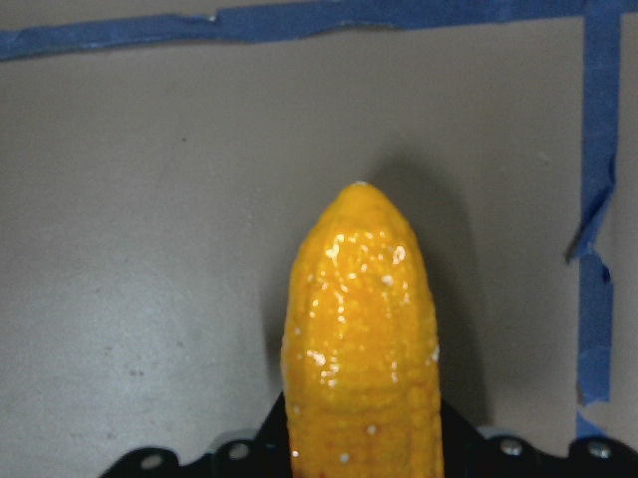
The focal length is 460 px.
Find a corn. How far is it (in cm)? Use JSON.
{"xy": [360, 351], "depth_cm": 10.7}
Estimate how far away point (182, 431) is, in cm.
15.3
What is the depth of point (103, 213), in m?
0.14
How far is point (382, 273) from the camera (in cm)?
10.8
